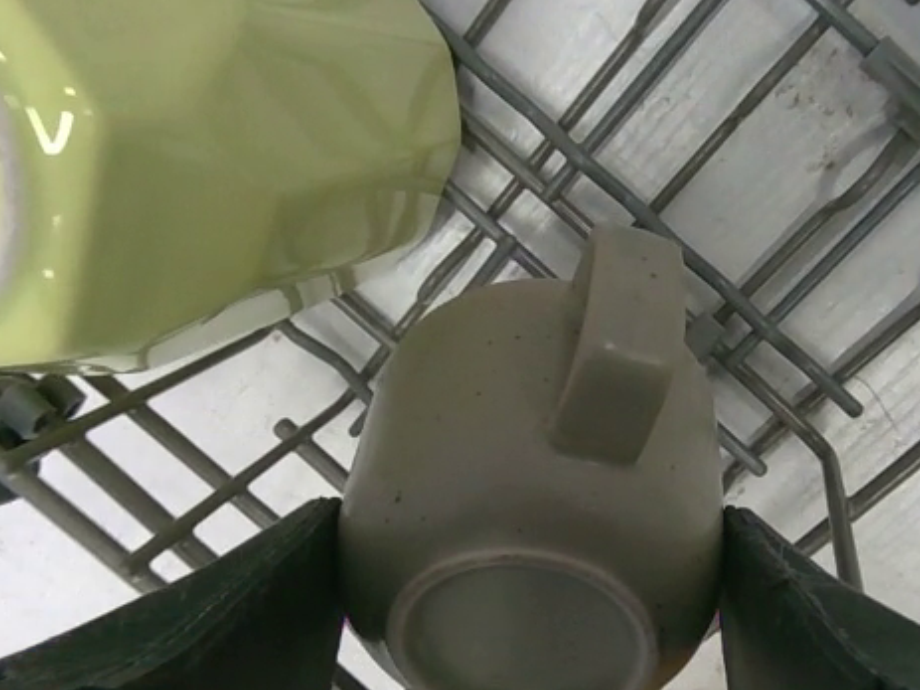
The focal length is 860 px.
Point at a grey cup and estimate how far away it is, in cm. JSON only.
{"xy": [529, 514], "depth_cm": 11.4}
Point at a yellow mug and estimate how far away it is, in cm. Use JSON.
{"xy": [92, 144], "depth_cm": 10.5}
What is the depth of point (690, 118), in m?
0.194
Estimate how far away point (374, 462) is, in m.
0.127
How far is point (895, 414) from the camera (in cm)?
20.9
